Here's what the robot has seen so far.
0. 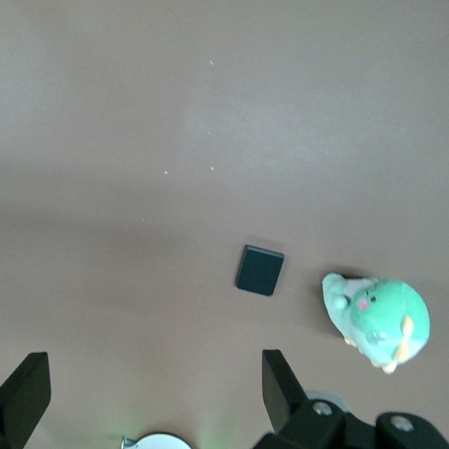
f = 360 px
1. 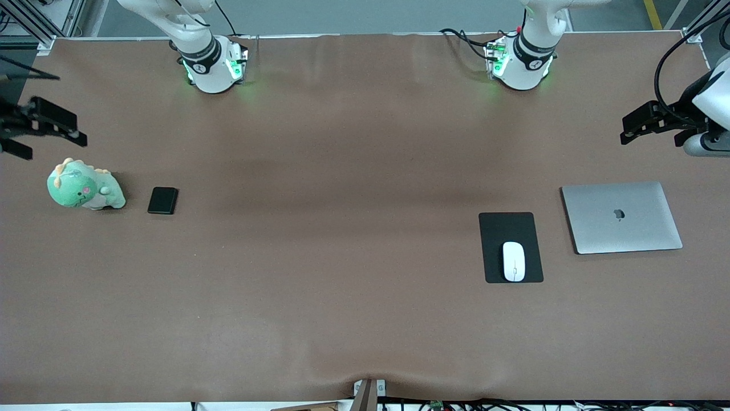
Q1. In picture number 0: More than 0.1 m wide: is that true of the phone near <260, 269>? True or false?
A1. false

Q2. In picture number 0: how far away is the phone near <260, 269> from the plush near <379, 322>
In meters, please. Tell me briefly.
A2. Just about 0.217 m.

